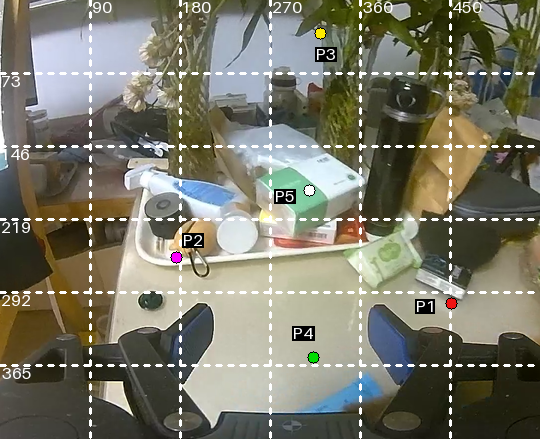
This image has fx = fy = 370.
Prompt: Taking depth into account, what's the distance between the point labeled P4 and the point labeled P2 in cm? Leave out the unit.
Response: 22.5

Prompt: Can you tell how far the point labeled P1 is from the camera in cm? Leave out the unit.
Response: 44.3

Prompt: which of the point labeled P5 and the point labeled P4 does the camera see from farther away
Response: point labeled P5

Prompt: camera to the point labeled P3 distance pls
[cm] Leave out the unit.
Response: 53.5

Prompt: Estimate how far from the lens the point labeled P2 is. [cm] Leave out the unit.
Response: 48.3

